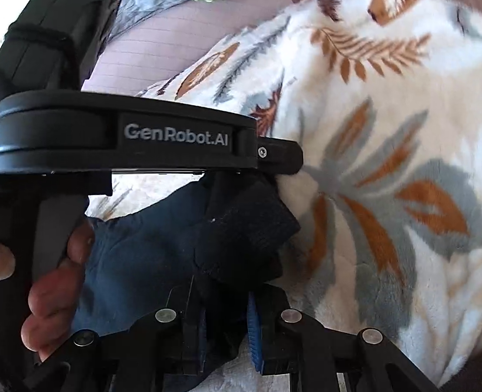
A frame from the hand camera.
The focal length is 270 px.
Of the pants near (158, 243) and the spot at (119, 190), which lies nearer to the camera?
The pants near (158, 243)
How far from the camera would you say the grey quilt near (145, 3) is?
48.4 cm
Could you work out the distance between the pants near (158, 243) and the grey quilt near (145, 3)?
58.7 cm
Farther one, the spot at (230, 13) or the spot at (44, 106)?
The spot at (230, 13)
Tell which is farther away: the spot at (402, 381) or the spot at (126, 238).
The spot at (126, 238)
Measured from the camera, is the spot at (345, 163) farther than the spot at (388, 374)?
Yes
